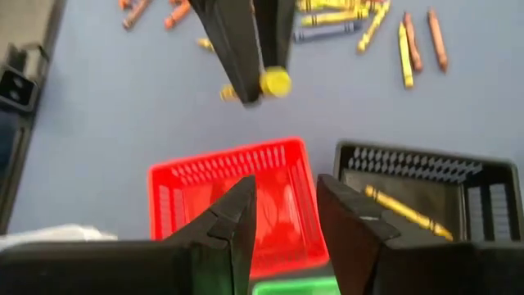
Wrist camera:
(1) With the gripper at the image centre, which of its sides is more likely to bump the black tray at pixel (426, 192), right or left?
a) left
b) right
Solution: b)
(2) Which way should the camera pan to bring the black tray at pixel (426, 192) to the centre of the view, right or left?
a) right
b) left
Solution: a)
